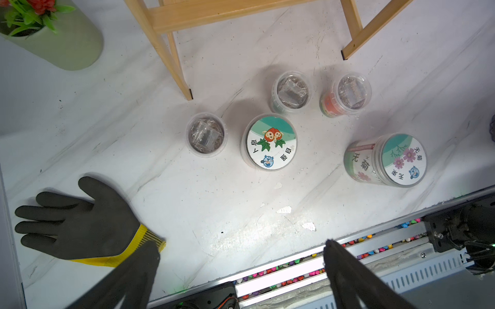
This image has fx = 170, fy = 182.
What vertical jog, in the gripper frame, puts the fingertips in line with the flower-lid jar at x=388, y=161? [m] The gripper should go 0.047 metres down.
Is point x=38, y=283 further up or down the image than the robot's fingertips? In the image, point x=38, y=283 appears further down.
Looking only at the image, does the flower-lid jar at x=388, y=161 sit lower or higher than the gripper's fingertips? In the image, the flower-lid jar at x=388, y=161 appears higher than the gripper's fingertips.
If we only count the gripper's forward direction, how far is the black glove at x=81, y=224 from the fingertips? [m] Around 0.145 metres to go.
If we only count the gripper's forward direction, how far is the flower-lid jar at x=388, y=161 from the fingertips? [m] Around 0.175 metres to go.
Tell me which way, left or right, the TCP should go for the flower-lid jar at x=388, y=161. Confirmed: right.
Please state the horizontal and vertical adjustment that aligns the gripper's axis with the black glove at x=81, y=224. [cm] Go 27.0 centimetres to the left and 14.3 centimetres down.
